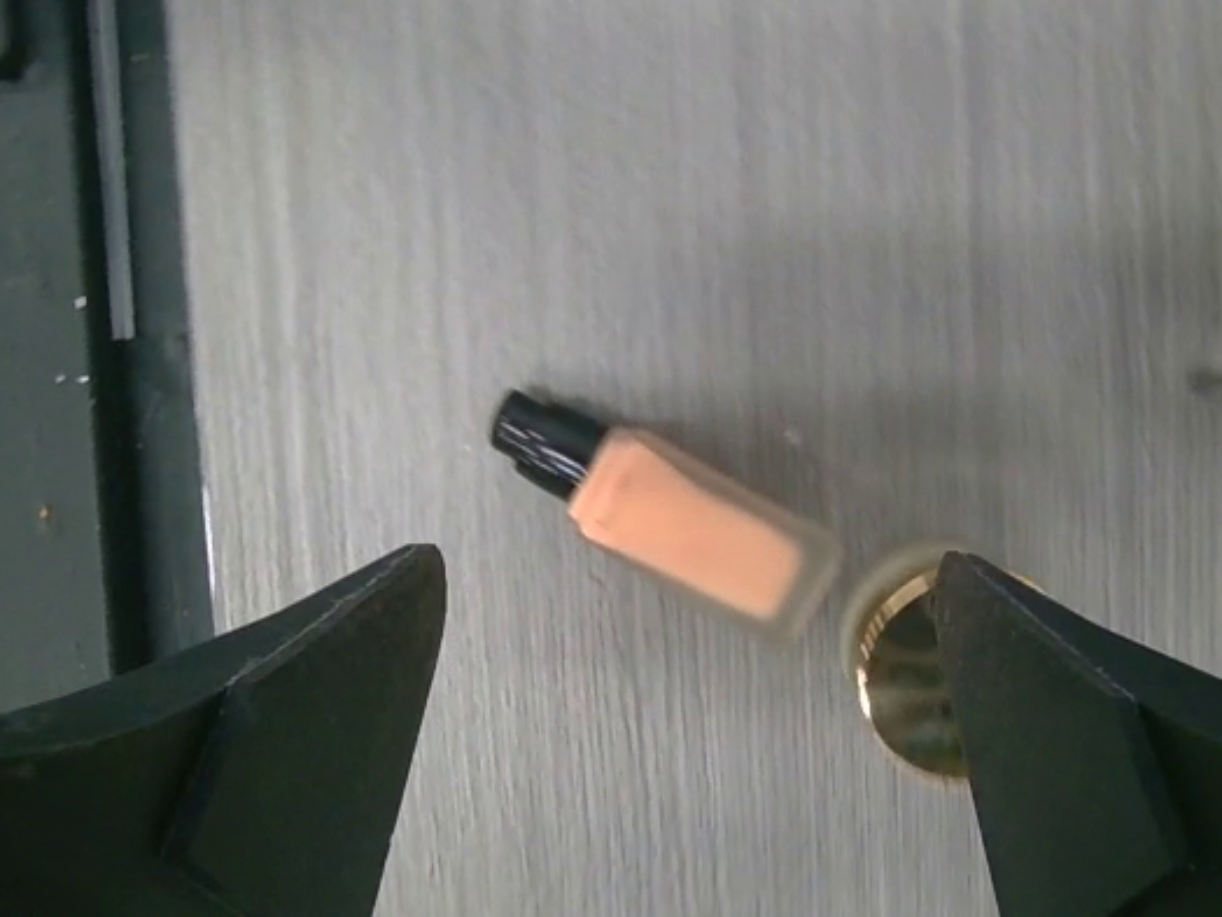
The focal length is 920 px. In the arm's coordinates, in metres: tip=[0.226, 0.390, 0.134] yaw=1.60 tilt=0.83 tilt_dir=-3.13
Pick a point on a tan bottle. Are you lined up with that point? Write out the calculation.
Tan bottle: at (647, 500)
Going straight down, the gripper lands at: (685, 522)
Error right in the image: about -0.010 m
Error up in the image: about 0.005 m
Image right, in the arm's axes = (cos(yaw), sin(yaw)) = (cos(1.60), sin(1.60)) = (-0.029, 1.000)
Image up, in the arm's axes = (-sin(yaw), cos(yaw)) = (-1.000, -0.029)
Move = error right * image right + error up * image up = -0.010 * (-0.029, 1.000) + 0.005 * (-1.000, -0.029) = (-0.005, -0.010) m
Target = tip + move = (0.226, 0.390) + (-0.005, -0.010) = (0.221, 0.380) m
Length of the move = sqrt((-0.005)^2 + (-0.010)^2) = 0.011 m
Lined up (within 0.02 m)? 0.011 < 0.02, so yes
